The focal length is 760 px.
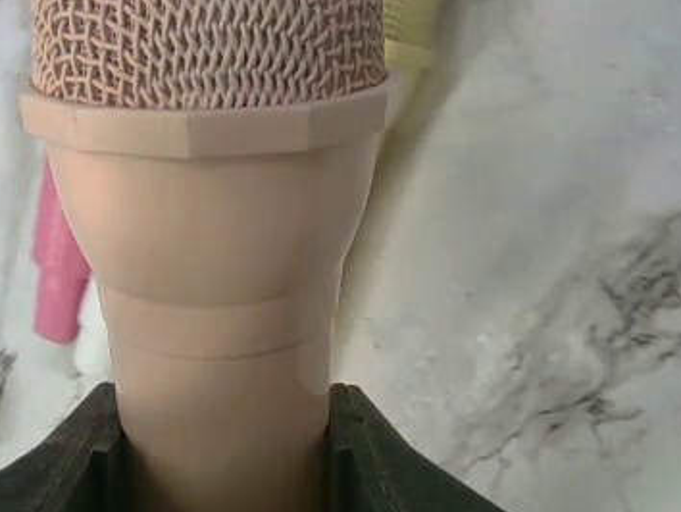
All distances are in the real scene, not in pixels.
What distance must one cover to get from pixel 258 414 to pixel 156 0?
55mm

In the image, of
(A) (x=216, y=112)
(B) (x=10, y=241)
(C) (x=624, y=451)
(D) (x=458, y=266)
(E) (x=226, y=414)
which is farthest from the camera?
(B) (x=10, y=241)

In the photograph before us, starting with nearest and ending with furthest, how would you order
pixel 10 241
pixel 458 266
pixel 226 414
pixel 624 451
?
pixel 226 414 < pixel 624 451 < pixel 458 266 < pixel 10 241

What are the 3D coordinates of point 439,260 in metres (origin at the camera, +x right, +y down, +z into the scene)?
(0.031, 0.002, 0.244)

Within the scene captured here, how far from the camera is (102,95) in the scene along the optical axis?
83mm

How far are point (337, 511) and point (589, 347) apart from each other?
0.449ft

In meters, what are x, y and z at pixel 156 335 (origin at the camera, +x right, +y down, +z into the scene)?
(-0.024, 0.010, 0.097)

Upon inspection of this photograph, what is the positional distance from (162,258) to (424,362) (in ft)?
0.561

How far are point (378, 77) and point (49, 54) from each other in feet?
0.127

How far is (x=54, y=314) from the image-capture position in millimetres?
305

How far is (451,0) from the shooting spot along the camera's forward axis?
23.6 cm

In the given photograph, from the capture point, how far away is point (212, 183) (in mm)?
84

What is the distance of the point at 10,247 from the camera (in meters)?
0.352

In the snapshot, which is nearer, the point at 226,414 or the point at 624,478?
the point at 226,414

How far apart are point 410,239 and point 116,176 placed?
17.0cm

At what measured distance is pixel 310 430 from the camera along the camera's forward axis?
0.112 m

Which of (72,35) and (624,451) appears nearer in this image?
(72,35)

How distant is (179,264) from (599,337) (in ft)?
0.537

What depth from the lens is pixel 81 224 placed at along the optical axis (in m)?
0.093

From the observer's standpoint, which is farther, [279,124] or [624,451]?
[624,451]

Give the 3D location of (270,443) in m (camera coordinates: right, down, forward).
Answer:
(-0.010, 0.027, 0.107)

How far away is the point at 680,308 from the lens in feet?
0.694

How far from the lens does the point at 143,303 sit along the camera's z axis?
3.74 inches
